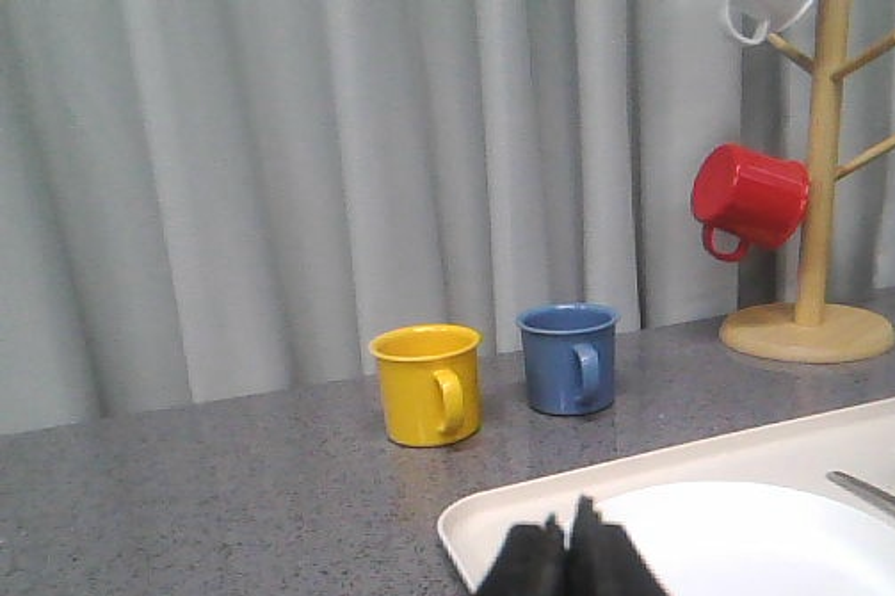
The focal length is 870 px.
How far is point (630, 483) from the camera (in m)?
0.531
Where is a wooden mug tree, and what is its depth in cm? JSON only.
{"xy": [822, 178], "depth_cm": 73.5}
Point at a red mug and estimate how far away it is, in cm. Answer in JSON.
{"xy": [748, 198], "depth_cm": 69.0}
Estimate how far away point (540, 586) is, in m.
0.098
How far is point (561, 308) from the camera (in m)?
0.677
